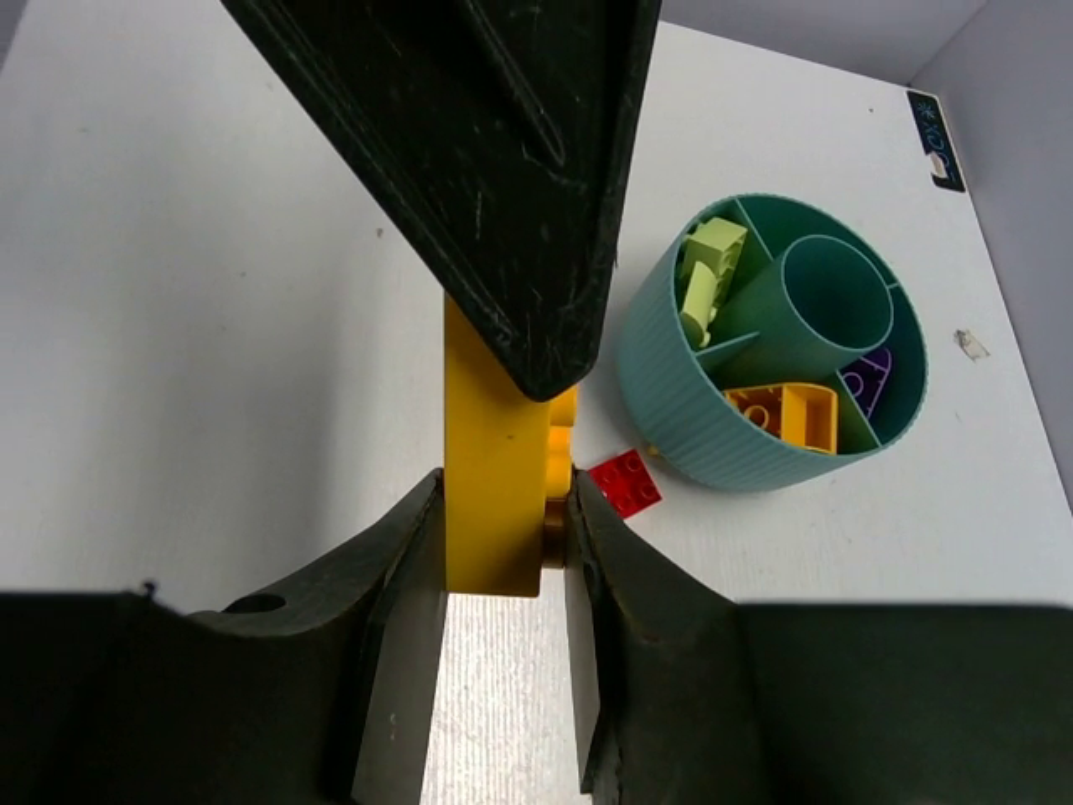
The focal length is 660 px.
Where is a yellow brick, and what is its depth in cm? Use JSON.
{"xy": [495, 453], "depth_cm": 12.0}
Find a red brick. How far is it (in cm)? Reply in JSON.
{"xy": [624, 483], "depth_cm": 35.0}
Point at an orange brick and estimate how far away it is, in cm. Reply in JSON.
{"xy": [788, 415], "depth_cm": 30.7}
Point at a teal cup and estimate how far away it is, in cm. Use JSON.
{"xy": [671, 394], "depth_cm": 31.9}
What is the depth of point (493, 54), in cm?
8.6
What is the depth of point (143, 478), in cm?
30.1
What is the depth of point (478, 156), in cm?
9.1
